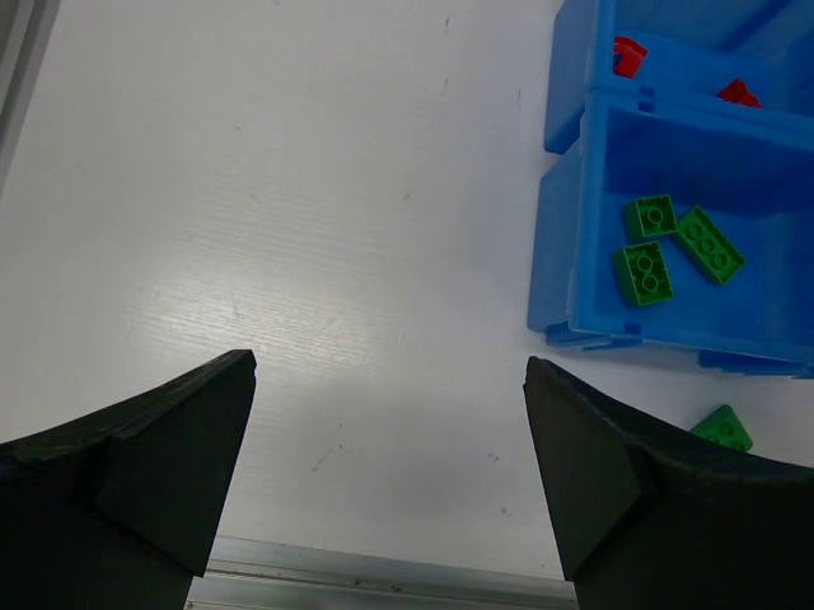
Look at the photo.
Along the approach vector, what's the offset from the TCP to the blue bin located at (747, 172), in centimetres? 22.6
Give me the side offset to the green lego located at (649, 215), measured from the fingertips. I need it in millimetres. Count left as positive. -203
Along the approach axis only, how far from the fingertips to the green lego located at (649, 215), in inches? 9.4
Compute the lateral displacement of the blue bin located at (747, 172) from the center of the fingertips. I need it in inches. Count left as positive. -9.9
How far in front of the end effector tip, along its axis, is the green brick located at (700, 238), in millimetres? 230
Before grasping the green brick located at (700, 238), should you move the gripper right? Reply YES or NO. YES
